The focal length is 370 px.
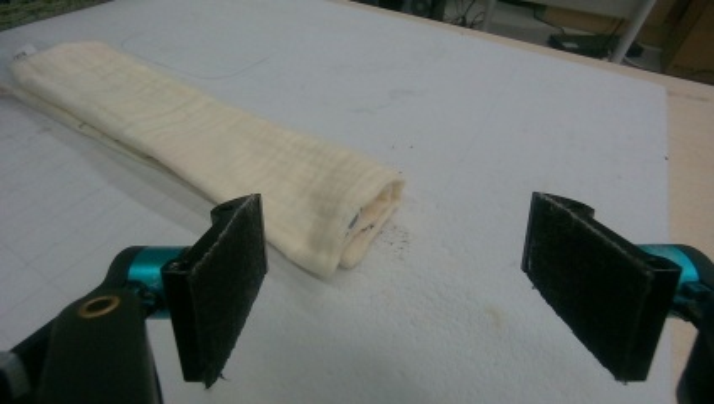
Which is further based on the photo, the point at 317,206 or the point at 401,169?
the point at 401,169

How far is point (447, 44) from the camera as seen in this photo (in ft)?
1.235

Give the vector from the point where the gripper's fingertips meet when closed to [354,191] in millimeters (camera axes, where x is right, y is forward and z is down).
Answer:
(-10, 66, -12)

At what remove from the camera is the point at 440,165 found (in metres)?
0.241

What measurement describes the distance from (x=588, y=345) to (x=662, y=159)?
9.84 inches

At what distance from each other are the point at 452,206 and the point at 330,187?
0.247 feet

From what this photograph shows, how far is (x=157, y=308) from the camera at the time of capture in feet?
0.234

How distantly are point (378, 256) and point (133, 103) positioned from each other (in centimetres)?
19.3

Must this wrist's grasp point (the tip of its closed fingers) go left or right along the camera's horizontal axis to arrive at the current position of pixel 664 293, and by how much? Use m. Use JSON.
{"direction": "right", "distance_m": 0.045}

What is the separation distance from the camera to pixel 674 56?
1.732 metres

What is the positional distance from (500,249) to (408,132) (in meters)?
0.112

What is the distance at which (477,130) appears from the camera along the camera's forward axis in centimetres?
27.1

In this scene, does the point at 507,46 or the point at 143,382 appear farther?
the point at 507,46

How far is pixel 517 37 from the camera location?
6.716ft

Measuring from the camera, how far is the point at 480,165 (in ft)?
0.794

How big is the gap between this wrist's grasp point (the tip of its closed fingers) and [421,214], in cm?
10.2

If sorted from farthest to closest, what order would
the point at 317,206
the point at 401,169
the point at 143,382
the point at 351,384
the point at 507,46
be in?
the point at 507,46 → the point at 401,169 → the point at 317,206 → the point at 351,384 → the point at 143,382

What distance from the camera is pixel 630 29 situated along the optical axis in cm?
148.8

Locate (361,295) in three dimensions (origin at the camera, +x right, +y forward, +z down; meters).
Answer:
(0.002, 0.172, 0.044)

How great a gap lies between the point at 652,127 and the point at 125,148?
38.5cm

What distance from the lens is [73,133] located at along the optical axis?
0.829 ft

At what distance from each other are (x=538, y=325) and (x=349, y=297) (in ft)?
0.284

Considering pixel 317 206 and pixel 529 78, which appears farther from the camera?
pixel 529 78

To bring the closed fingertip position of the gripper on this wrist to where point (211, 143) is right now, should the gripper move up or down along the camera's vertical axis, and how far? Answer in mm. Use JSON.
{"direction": "up", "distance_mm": 40}

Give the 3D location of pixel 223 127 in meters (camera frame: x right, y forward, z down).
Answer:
(-0.083, 0.228, -0.046)

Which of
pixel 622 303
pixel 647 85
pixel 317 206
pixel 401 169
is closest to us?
pixel 622 303

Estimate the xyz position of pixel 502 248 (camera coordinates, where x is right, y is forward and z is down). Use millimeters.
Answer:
(78, 195, 25)
